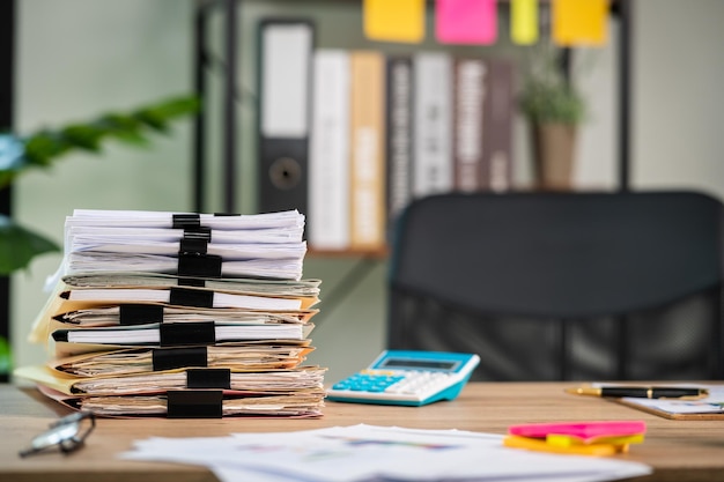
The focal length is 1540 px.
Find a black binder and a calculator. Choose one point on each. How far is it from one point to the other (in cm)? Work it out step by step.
Black binder: pixel (285, 111), depth ≈ 269.0 cm
Calculator: pixel (407, 378), depth ≈ 156.1 cm
Offset in the image plane ≈ 40.8 cm
Depth offset = 269.0 − 156.1 = 112.9 cm
Total distance = √(offset in the image plane² + depth offset²) = √(40.8² + 112.9²) = 120.0 cm
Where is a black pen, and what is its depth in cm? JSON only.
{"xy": [642, 392], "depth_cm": 157.0}
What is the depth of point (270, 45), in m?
2.68
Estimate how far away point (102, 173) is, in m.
2.92
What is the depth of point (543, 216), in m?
2.04
